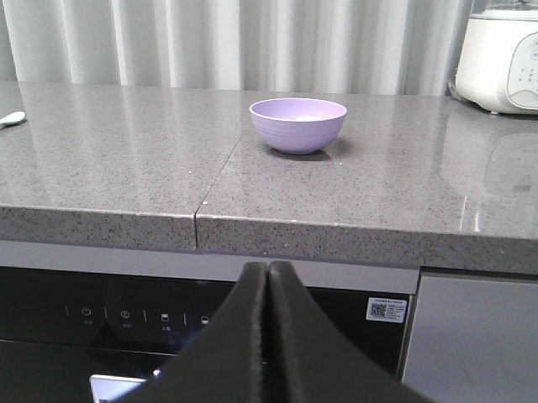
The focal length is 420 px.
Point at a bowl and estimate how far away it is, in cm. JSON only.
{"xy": [292, 125], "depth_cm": 52.0}
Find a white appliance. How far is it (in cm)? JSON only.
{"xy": [498, 69], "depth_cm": 74.1}
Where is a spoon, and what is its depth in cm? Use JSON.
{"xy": [15, 117], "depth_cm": 69.4}
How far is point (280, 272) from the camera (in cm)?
10.8
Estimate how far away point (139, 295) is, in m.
0.477
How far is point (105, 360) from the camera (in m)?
0.524
